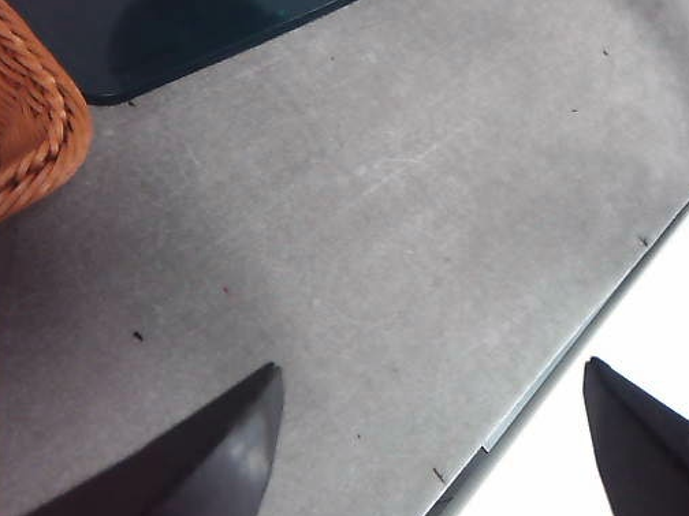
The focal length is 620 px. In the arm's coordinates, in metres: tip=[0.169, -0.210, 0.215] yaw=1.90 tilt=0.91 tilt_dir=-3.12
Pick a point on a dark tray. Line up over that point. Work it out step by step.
Dark tray: at (134, 8)
Going straight down, the gripper lands at: (284, 485)
Offset right in the picture ~ -0.109 m
Offset up in the picture ~ 0.234 m
Picture right, in the arm's axes = (cos(yaw), sin(yaw)) = (cos(1.90), sin(1.90)) = (-0.323, 0.946)
Picture up, in the arm's axes = (-sin(yaw), cos(yaw)) = (-0.946, -0.323)
Move = offset right * picture right + offset up * picture up = -0.109 * (-0.323, 0.946) + 0.234 * (-0.946, -0.323) = (-0.186, -0.179) m
New position = tip + move = (0.169, -0.210) + (-0.186, -0.179) = (-0.017, -0.389) m
Distance to move = sqrt((-0.186)**2 + (-0.179)**2) = 0.258 m
Already lined up (within 0.02 m)? 0.258 >= 0.02, so no
